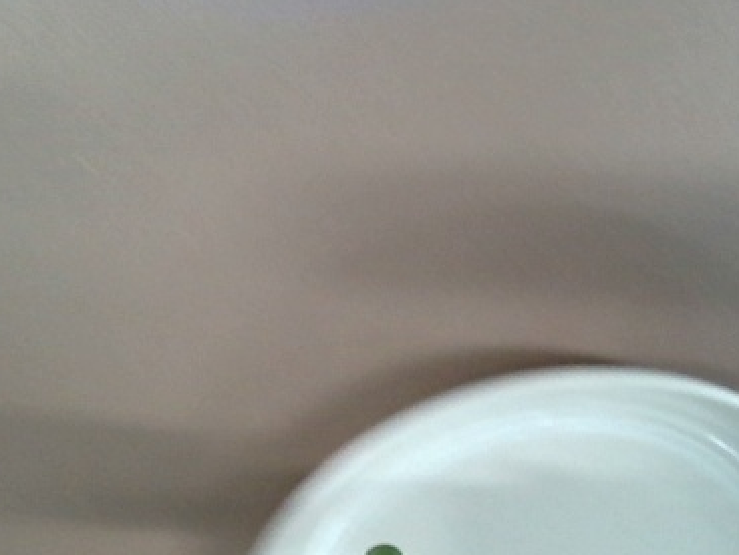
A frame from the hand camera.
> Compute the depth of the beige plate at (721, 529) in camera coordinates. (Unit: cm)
about 22.3cm
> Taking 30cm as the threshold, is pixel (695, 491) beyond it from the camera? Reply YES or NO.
NO
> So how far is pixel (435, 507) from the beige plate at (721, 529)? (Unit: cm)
about 8.7cm
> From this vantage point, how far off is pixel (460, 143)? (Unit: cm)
about 20.4cm
